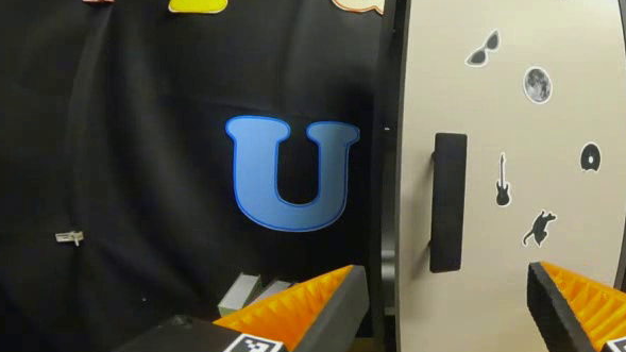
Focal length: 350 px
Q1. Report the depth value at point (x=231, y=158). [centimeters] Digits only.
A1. 84.1

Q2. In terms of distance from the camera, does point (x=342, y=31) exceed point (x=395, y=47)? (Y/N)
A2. Y

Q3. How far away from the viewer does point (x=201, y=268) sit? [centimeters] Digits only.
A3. 87.0

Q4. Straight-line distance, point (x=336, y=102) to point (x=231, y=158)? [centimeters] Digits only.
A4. 30.9

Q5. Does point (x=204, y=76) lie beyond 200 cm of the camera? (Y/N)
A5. N

